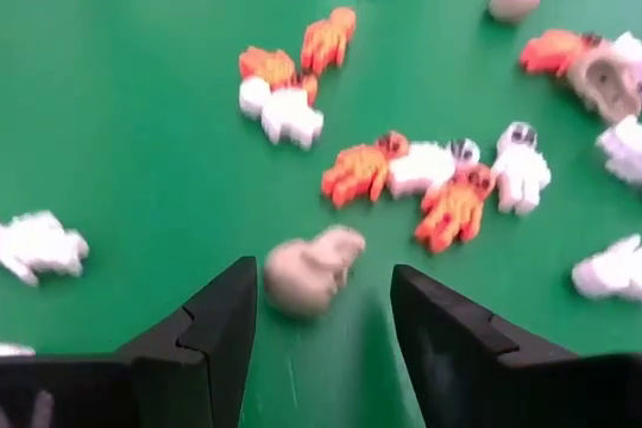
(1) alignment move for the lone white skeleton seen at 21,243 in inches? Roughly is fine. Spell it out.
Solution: four inches left, zero inches up
